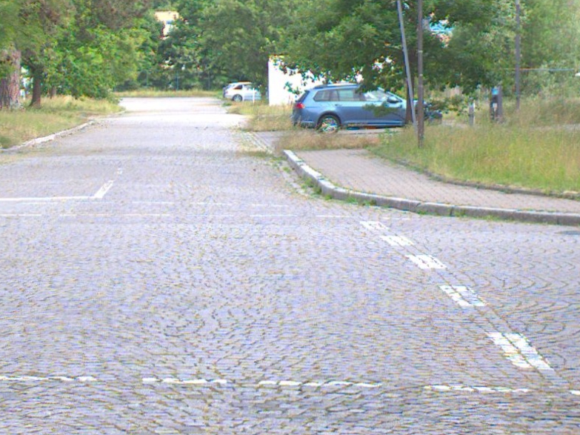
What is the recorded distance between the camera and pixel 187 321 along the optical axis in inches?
609

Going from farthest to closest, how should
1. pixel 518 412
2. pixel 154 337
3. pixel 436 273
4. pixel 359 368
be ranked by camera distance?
1. pixel 436 273
2. pixel 154 337
3. pixel 359 368
4. pixel 518 412

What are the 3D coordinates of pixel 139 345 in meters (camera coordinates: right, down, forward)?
(-0.83, 0.71, 14.08)

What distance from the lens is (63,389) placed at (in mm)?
12348

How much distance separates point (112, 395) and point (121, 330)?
113 inches

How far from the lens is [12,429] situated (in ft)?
35.9

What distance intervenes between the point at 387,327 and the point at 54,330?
6.53ft

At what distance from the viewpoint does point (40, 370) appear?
12922mm

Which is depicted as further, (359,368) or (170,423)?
(359,368)

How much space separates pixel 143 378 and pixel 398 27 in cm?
4019

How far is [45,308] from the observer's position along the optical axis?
16.5 meters

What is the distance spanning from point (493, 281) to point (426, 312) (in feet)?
7.66

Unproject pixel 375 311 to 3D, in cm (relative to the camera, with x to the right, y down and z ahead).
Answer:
(55, 60, 1618)

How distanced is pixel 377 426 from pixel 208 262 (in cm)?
899

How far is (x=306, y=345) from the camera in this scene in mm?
14291

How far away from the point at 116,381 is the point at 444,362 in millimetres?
1960

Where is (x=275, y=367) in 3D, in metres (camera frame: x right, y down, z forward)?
(-0.08, 0.78, 13.30)

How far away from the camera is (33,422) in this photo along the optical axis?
11170 mm

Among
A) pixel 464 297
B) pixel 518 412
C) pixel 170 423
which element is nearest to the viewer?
pixel 170 423

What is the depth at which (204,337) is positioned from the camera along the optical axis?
47.7 ft

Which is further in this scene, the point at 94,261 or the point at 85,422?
the point at 94,261

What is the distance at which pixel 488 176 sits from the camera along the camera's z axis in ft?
113

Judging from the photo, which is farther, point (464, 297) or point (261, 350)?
point (464, 297)
